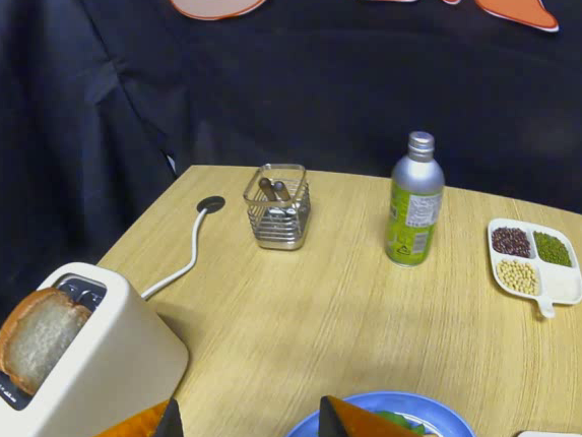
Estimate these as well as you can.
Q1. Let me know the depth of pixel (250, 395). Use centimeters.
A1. Judging by eye, pixel (250, 395) is 31.0 cm from the camera.

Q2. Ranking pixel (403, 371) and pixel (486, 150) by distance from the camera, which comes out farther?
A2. Of the pair pixel (403, 371) and pixel (486, 150), the one farther out is pixel (486, 150).

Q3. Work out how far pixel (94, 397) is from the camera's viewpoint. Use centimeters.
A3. The photo places pixel (94, 397) at a depth of 20.0 cm.

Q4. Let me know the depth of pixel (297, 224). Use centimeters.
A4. The z-distance from the camera to pixel (297, 224) is 47.2 cm.

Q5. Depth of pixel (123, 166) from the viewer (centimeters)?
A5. The camera depth at pixel (123, 166) is 92.4 cm.

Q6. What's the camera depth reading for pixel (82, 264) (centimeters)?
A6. From the lens, pixel (82, 264) is about 27.9 cm away.

